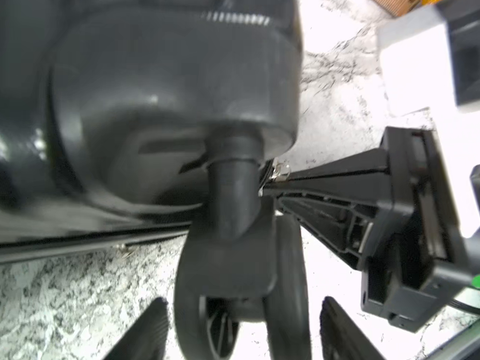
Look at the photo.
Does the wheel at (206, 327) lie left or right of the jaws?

The answer is left.

